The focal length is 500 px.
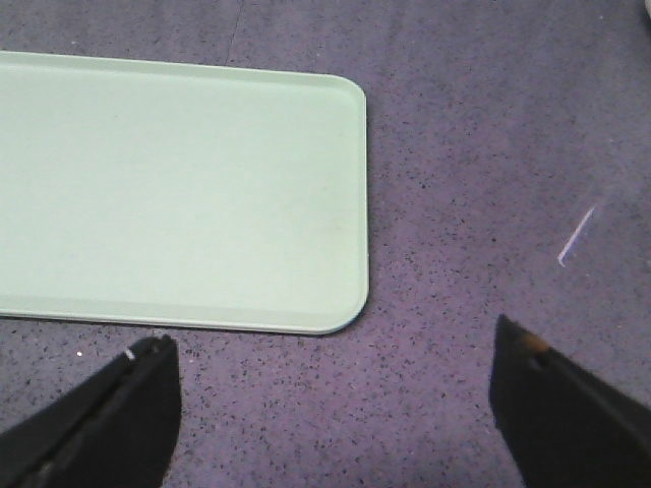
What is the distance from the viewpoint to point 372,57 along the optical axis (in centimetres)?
50.4

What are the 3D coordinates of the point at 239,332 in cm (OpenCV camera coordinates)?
(-5.3, 6.4, 31.8)

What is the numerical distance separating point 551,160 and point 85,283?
0.375m

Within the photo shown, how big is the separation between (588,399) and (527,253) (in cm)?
30.6

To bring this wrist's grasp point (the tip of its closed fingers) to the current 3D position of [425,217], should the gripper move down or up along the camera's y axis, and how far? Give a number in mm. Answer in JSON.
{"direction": "up", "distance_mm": 43}

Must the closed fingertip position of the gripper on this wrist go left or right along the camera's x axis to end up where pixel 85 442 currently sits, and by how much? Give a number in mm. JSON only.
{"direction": "left", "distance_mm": 39}

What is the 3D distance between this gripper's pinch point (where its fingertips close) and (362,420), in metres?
0.191

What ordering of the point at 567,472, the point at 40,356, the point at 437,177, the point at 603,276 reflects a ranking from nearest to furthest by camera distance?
the point at 567,472
the point at 40,356
the point at 603,276
the point at 437,177

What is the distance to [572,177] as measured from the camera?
16.41 inches

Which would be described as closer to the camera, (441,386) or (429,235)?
(441,386)

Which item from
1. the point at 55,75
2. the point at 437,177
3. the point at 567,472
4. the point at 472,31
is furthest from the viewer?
the point at 472,31

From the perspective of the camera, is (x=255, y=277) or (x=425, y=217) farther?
(x=425, y=217)

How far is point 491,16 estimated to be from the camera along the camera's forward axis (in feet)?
1.842

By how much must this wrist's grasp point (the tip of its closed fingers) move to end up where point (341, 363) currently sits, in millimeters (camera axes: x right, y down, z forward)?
(9, 49, 194)

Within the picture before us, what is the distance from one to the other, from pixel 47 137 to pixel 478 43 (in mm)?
421

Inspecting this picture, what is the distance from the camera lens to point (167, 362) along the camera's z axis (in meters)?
0.109

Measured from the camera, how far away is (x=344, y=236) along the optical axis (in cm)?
36.4

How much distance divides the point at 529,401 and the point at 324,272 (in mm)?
251

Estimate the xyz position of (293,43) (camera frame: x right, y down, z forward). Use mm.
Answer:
(-29, -191, 510)

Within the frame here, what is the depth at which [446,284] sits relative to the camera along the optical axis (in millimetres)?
348

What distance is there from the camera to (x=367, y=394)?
0.983 ft

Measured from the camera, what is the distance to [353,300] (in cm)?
33.1

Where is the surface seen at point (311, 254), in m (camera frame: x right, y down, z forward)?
(-0.008, 0.016, 0.353)

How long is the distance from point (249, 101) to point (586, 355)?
0.329 m

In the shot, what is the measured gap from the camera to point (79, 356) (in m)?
0.303

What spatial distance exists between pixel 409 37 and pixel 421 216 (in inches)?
9.52
